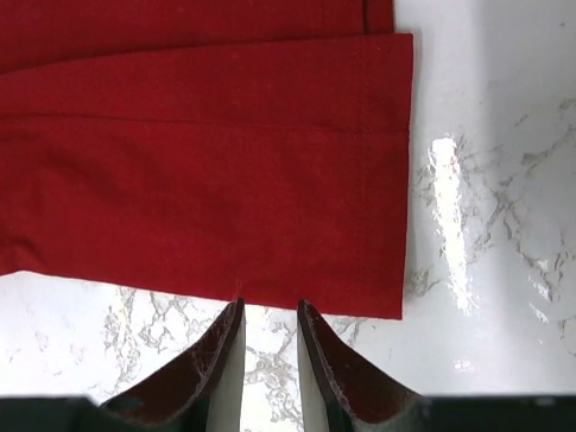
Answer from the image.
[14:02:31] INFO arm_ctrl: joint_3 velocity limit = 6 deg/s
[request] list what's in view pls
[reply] A folded piece of red fabric, a marbled white surface and two dark gripper fingers.
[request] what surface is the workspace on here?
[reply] White marble-patterned surface
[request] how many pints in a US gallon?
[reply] There are 8 US pints in a US gallon.
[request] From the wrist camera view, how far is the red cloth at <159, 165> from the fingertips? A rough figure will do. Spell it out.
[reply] four inches
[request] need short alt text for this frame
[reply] Gripper over folded red fabric
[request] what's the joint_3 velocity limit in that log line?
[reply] 6 deg/s
